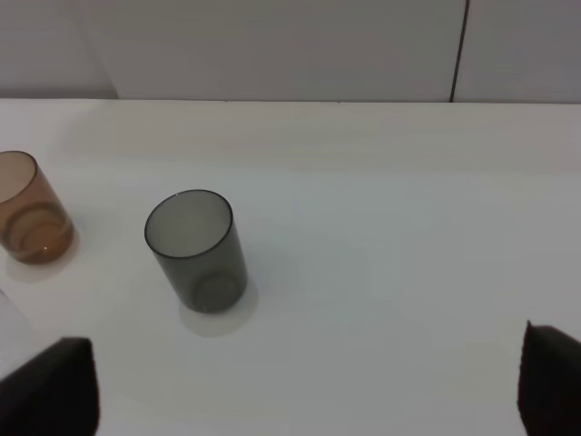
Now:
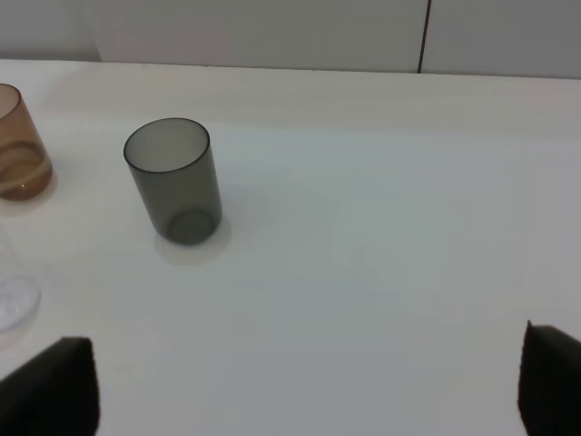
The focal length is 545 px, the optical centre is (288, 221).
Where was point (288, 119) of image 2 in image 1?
[313, 160]
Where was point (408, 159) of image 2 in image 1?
[442, 206]
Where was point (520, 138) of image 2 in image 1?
[564, 179]
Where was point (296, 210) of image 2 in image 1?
[325, 270]
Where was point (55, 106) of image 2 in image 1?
[73, 150]
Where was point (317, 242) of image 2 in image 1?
[349, 310]
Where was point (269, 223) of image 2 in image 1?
[297, 287]
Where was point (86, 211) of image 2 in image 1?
[109, 274]
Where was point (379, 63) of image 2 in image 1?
[408, 92]
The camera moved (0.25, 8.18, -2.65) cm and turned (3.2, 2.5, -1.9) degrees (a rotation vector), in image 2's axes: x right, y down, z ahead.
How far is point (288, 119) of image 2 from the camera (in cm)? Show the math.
Same point in image 1: (313, 160)
Lens distortion: small
With the camera's turn undone = (313, 160) rotated by (-3.2, -2.5, 1.9) degrees = (291, 191)
Shift in y = 191 − 119 = 72 px
Pixels from centre = 191 − 221 = -30 px
Depth = (focal length × move down − pixels from centre × move ahead) / shift = (545 × 8.18 − (-30) × (-2.65)) / 72 = (4458.1 − 79.5) / 72 = 4378.6 / 72 = 60.8 cm
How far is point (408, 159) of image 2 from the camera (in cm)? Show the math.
Same point in image 1: (442, 206)
Lens distortion: small
With the camera's turn undone = (442, 206) rotated by (-3.2, -2.5, 1.9) degrees = (417, 241)
Shift in y = 241 − 159 = 82 px
Pixels from centre = 241 − 221 = 20 px
Depth = (focal length × move down − pixels from centre × move ahead) / shift = (545 × 8.18 − 20 × (-2.65)) / 82 = (4458.1 − (-53)) / 82 = 4511.1 / 82 = 55.0 cm
